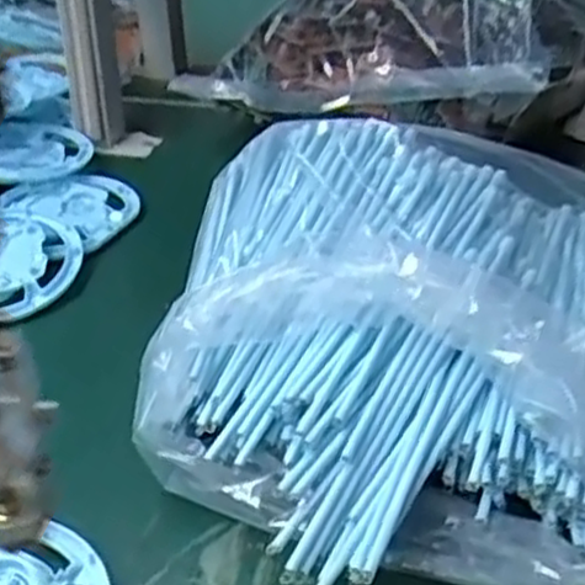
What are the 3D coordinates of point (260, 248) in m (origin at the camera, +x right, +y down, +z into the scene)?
(-0.016, -0.021, 0.439)

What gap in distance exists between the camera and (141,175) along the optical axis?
655 millimetres

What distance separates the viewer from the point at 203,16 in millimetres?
1136

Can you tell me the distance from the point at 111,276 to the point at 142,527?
0.215 metres

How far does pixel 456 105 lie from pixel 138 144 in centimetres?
23.9

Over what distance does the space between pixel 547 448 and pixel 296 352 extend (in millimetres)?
108

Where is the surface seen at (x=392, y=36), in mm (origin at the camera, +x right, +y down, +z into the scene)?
(67, -174, 632)

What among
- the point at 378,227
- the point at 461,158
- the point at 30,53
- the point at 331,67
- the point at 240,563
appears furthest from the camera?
the point at 30,53

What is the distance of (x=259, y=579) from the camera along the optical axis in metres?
0.361

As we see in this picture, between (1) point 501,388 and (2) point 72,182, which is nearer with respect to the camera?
(1) point 501,388

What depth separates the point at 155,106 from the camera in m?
0.764

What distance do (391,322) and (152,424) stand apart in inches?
4.33

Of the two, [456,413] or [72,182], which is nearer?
[456,413]

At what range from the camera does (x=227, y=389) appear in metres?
0.392

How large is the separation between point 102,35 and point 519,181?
31.7 centimetres

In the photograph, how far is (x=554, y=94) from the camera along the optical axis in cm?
62.6

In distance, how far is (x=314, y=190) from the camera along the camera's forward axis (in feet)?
1.503

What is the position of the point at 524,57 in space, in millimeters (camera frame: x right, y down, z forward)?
(133, -136, 546)

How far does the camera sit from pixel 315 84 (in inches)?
24.68

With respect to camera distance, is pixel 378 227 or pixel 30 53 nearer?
pixel 378 227

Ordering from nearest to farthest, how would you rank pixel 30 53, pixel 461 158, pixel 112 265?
1. pixel 461 158
2. pixel 112 265
3. pixel 30 53

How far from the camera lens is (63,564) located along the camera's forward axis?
1.180 feet

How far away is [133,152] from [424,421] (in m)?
0.385
